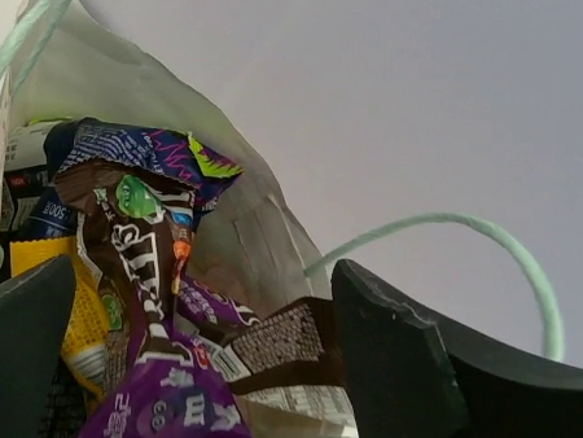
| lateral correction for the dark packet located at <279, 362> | Right. |
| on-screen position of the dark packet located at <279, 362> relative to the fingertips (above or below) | Below. |
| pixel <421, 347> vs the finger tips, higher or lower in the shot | Lower. |
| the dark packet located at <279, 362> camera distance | 19.0 cm. |
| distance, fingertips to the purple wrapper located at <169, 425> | 4.9 cm. |
